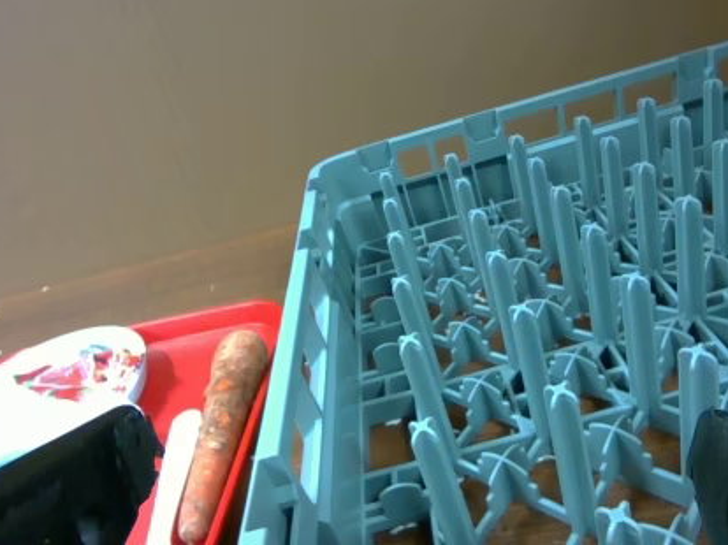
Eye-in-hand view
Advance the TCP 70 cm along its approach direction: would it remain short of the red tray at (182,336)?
nope
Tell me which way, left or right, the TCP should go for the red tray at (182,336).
left
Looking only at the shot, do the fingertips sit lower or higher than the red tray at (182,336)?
lower
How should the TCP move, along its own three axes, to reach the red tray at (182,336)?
20.4 cm left, 21.4 cm down, 32.7 cm forward
